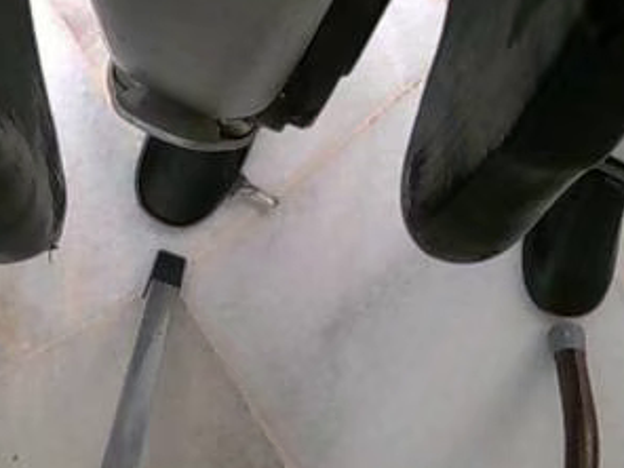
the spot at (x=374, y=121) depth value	64.9 cm
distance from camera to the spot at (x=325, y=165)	63.9 cm
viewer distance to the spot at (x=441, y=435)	63.4 cm
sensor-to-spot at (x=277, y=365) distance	61.8 cm
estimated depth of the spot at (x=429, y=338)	63.9 cm
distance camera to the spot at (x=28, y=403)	58.8 cm
